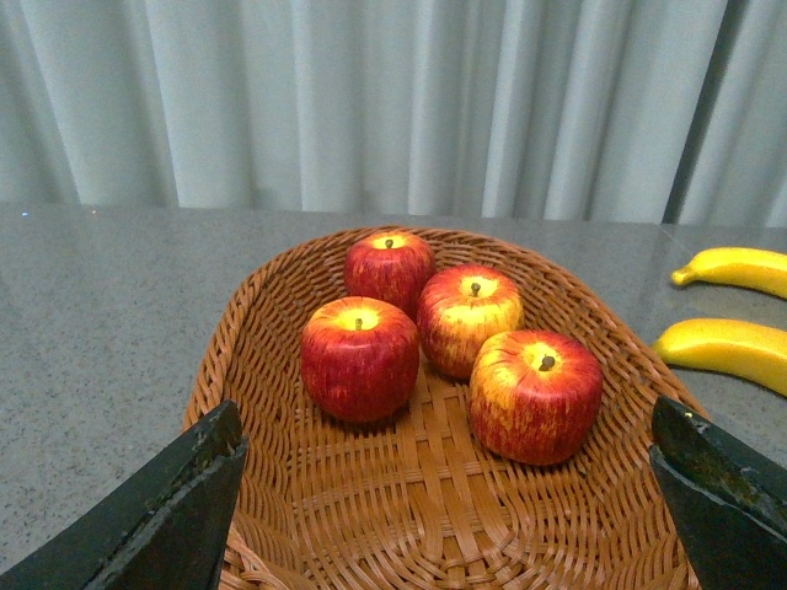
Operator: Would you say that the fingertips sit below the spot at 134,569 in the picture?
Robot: No
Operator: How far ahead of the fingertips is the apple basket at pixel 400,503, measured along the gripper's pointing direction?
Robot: About 3.4 in
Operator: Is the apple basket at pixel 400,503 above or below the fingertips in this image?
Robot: Below
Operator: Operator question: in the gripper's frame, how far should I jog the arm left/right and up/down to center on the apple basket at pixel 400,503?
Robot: Left 0.2 in, down 5.6 in
